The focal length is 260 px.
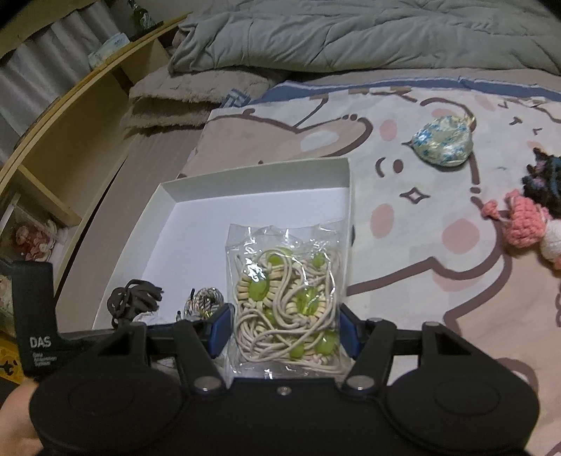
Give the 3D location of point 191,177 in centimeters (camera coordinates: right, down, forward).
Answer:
(-14.4, -10.0, 36.9)

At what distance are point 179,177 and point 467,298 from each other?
46.3 cm

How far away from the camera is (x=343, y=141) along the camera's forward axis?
370 millimetres

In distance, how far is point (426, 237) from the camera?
245 millimetres

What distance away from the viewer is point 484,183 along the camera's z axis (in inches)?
9.66

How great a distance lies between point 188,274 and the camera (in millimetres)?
329

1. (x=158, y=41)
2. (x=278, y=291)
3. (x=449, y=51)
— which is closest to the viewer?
(x=278, y=291)

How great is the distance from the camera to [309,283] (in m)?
0.131

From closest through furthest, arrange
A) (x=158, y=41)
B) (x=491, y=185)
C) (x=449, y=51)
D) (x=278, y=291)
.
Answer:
(x=278, y=291) → (x=491, y=185) → (x=449, y=51) → (x=158, y=41)

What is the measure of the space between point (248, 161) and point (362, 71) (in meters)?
0.382

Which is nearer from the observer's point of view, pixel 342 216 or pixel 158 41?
pixel 342 216

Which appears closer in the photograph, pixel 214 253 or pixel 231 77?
pixel 214 253

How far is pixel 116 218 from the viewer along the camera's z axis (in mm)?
510

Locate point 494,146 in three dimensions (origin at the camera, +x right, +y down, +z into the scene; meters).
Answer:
(0.295, -0.138, 0.264)

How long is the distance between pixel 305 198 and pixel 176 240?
0.204 m

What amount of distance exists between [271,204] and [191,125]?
441 millimetres

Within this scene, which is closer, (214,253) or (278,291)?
(278,291)

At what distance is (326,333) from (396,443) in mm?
86

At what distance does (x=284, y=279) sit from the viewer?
0.430 feet

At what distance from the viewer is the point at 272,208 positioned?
34.3 cm

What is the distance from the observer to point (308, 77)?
582 mm

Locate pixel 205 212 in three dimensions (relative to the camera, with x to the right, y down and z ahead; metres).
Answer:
(-0.123, -0.047, 0.385)

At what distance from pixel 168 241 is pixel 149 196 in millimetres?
196
